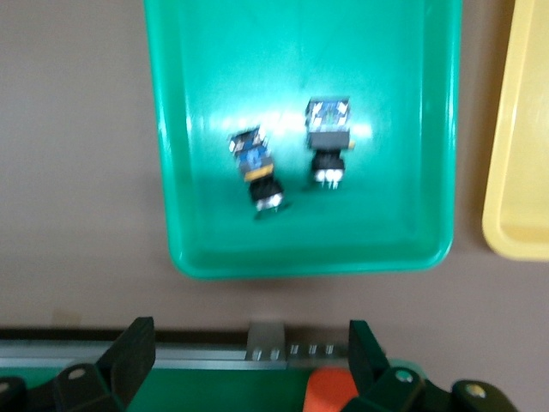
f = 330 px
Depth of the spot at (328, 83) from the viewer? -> Roughly 295 mm
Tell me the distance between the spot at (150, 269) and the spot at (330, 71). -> Roughly 252 mm
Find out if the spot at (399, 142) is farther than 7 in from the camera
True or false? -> True
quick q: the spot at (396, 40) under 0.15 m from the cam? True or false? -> False
